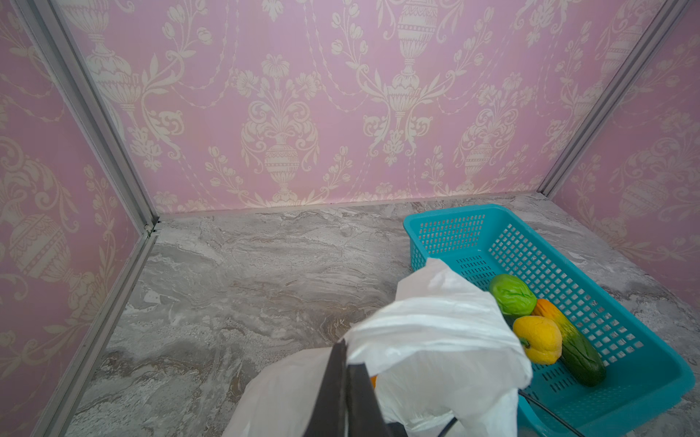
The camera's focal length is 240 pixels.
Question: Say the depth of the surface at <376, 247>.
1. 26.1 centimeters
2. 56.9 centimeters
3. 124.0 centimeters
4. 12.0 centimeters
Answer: 2

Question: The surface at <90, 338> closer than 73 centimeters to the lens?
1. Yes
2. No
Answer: 1

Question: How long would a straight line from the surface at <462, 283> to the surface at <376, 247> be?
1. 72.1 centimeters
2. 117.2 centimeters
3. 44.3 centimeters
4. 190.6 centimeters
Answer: 3

